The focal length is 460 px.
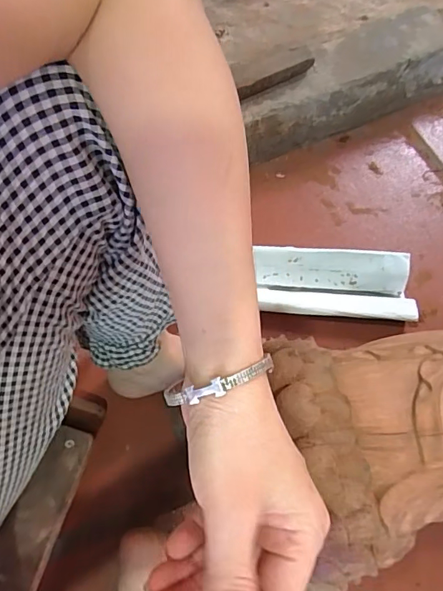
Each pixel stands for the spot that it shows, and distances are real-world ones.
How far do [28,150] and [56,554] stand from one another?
484 millimetres

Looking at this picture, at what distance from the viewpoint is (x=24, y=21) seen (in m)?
0.186

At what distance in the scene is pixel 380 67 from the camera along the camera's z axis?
71.4cm

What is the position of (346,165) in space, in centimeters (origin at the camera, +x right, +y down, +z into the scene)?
(20.4, -21.6, 75.9)

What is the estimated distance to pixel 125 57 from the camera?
20.3cm

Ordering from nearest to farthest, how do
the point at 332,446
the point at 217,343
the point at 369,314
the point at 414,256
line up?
the point at 217,343 < the point at 332,446 < the point at 369,314 < the point at 414,256

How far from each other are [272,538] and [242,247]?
0.447 ft

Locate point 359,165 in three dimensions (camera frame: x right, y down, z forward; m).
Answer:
(0.225, -0.216, 0.761)

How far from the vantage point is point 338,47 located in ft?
2.443

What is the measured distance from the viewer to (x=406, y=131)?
0.801 meters

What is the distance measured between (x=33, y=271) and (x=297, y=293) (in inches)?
17.46

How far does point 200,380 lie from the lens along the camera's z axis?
224mm

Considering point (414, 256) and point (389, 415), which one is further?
point (414, 256)

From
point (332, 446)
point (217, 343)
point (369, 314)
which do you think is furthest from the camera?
point (369, 314)

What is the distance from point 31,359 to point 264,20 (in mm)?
806

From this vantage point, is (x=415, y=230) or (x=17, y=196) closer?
(x=17, y=196)

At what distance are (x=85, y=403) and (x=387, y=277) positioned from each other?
430mm

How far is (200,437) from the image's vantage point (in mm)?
216

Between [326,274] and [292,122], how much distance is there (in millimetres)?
250

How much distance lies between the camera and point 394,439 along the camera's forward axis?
384 mm

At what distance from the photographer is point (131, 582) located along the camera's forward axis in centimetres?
45.7

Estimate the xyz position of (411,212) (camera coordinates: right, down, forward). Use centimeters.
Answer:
(29.0, -13.0, 72.4)

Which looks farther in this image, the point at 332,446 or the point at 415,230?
the point at 415,230
